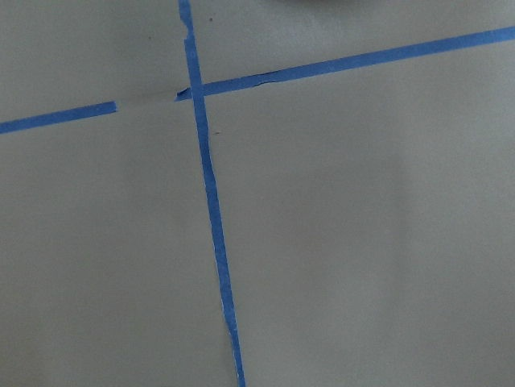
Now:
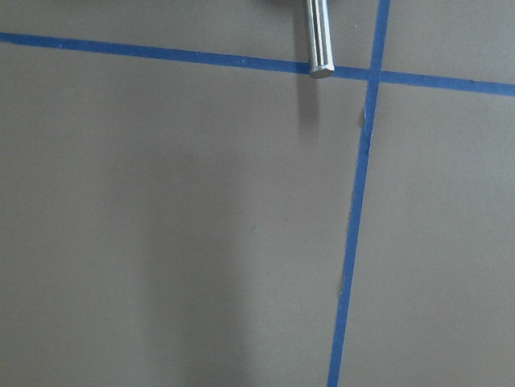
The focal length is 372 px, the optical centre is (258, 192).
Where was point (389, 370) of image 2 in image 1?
out of view
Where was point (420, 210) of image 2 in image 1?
out of view
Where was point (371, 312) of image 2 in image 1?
out of view
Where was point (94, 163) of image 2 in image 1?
[400, 187]
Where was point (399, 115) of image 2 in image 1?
out of view
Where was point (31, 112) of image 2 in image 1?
[314, 150]
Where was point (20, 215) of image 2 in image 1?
[327, 270]
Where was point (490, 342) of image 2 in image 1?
out of view
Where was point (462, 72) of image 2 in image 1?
out of view
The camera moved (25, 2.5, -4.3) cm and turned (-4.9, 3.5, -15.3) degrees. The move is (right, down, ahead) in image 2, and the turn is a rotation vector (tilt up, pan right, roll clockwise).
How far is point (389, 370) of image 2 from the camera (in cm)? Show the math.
In image 1: out of view, so can't triangulate
Depth ≈ 35.2 cm
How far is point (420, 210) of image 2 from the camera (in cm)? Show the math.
In image 1: out of view, so can't triangulate
Depth ≈ 34.1 cm
